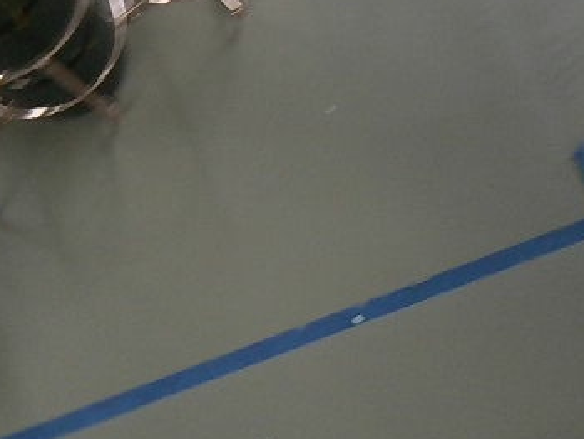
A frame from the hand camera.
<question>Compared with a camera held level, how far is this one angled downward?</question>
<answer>About 85 deg.</answer>
